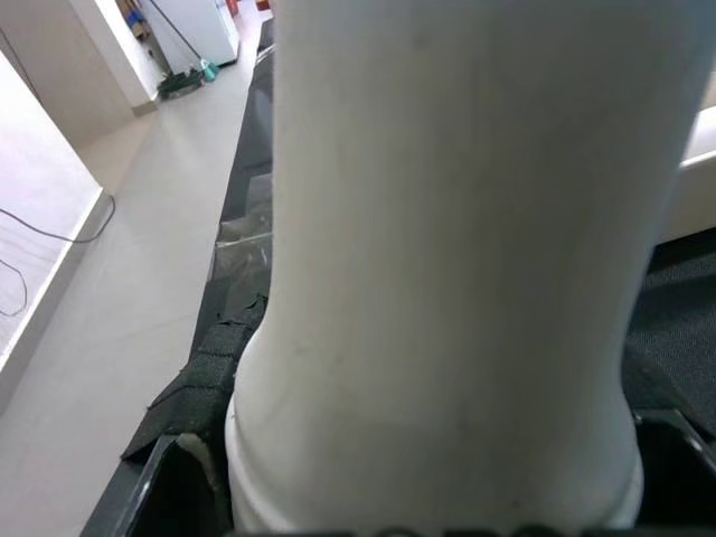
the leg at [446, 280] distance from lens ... 56 millimetres
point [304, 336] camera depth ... 63 millimetres
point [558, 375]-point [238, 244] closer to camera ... point [558, 375]
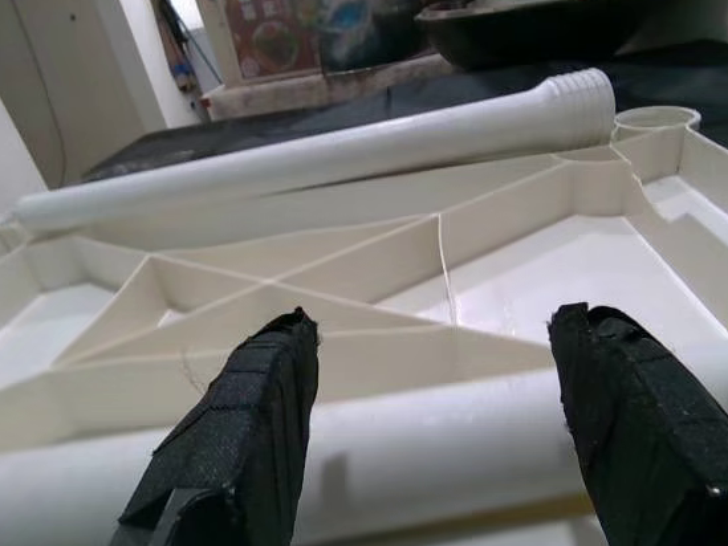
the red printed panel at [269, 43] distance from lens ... 1059 millimetres
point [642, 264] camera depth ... 253 millimetres
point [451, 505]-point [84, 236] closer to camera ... point [451, 505]
